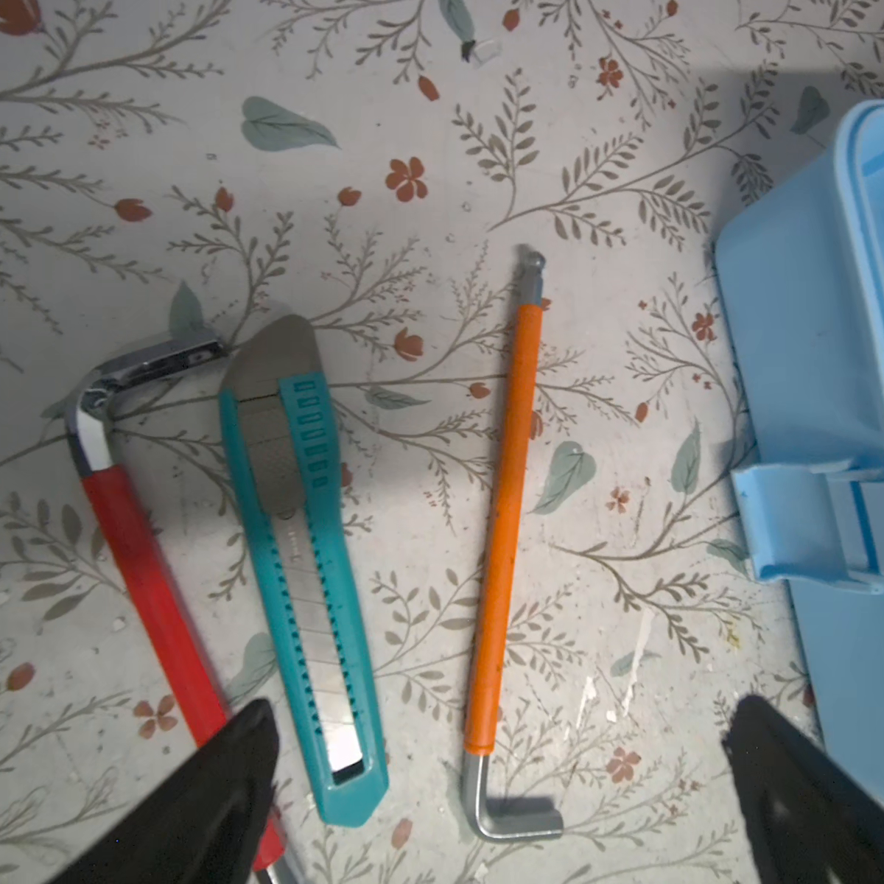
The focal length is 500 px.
how big is the teal utility knife near (275, 397) lengthwise
(Unit: centimeters) Digits only.
15.6
Estimate how far from the lens the teal utility knife near (275, 397) is. (Unit: centimeters) Digits only.
16.1
